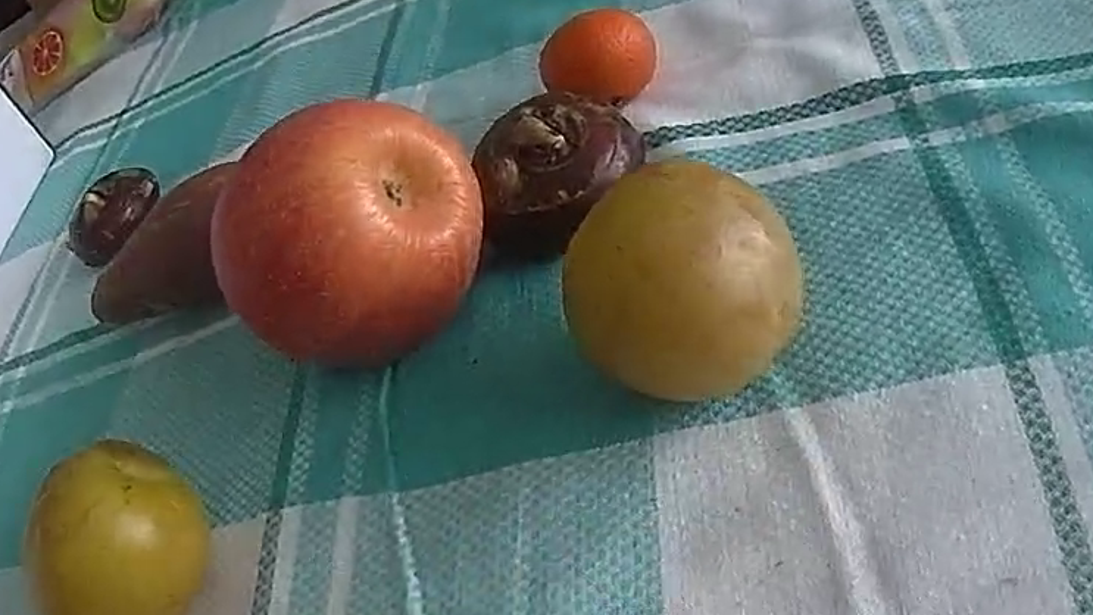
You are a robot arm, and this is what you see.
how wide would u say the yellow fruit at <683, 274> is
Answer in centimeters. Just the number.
4.6
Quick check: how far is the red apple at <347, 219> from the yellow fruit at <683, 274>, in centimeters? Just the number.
7.6
